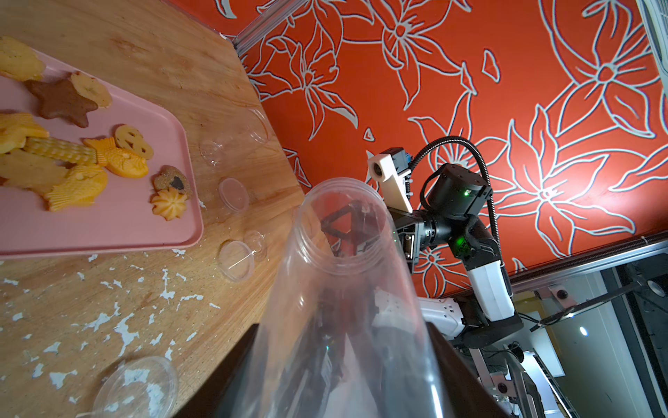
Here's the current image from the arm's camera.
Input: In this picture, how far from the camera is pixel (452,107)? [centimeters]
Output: 68.0 cm
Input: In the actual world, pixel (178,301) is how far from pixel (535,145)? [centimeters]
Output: 87.5 cm
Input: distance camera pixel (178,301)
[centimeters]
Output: 30.0 cm
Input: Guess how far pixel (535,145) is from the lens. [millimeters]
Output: 650 mm
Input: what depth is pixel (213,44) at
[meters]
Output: 0.618 m
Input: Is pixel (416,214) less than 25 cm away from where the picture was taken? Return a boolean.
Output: false
